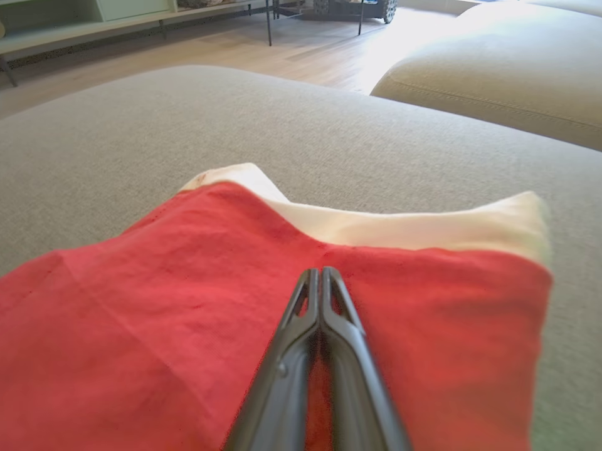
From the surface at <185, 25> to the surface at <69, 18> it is 83.4 cm.
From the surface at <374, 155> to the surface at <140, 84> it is 30.8 cm.
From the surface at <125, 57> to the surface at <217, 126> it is 193.0 cm.
